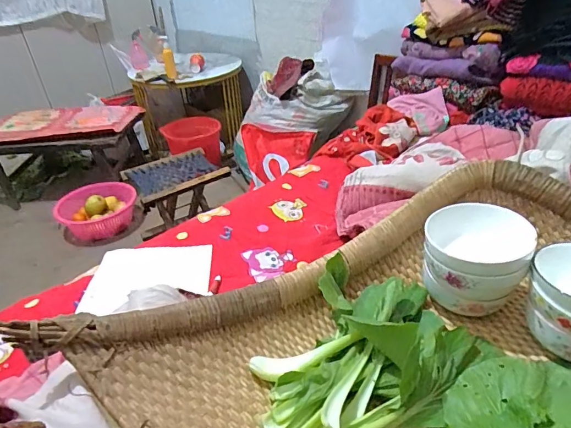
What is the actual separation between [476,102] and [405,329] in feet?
3.005

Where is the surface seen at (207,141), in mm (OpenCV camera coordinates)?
(-380, -353, 2016)

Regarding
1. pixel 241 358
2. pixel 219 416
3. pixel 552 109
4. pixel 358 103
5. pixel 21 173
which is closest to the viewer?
pixel 219 416

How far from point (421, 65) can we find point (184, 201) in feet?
3.013

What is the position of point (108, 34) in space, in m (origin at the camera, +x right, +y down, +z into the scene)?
(-1.069, -1.079, 2.508)

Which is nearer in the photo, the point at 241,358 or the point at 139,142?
the point at 241,358

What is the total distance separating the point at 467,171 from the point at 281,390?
17.20 inches

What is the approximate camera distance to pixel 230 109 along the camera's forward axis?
2.362 meters

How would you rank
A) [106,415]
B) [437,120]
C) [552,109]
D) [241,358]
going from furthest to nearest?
[437,120] > [552,109] > [241,358] > [106,415]

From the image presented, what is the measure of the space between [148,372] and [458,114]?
107.8 centimetres

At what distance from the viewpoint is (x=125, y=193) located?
1.768m

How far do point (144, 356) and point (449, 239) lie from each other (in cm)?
43.3

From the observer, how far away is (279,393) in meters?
0.430

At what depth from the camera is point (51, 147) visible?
1744mm

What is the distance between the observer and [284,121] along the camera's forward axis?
176.4 cm

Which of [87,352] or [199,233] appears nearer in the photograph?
[87,352]

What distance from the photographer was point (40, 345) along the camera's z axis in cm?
38.1

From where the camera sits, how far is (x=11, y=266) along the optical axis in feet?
5.852

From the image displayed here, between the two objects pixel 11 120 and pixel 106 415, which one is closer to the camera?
pixel 106 415

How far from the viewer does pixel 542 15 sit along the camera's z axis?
1005 millimetres

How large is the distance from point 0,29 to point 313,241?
96.56 inches

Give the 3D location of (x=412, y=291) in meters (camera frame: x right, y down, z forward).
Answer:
(0.180, 0.110, 0.591)

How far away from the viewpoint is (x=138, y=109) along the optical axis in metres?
2.057
